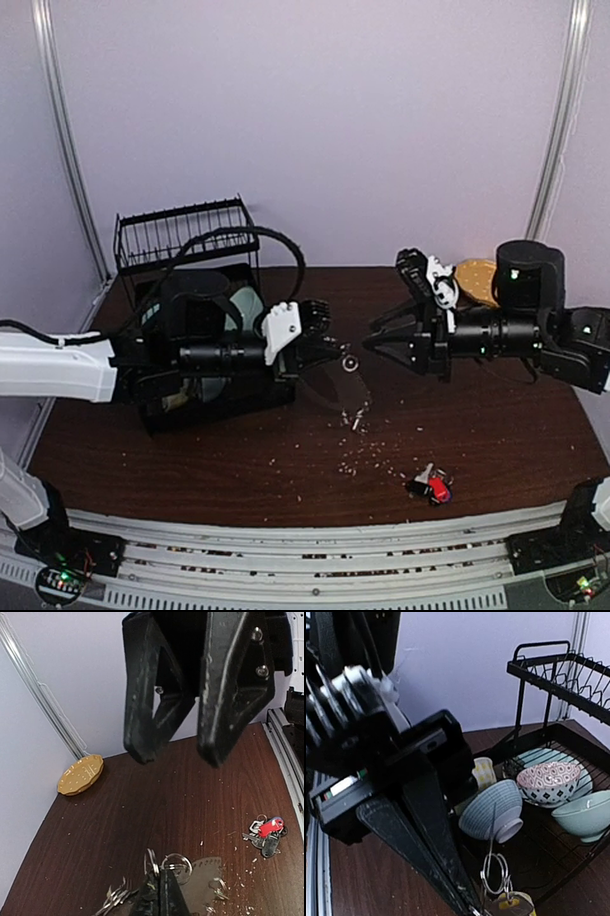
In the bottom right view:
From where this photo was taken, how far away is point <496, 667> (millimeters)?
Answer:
about 774 mm
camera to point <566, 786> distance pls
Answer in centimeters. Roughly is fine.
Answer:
about 47 cm
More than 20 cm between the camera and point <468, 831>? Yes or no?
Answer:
yes
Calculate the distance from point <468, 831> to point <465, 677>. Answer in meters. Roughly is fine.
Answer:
about 0.45 m
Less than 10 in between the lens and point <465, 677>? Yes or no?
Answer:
no
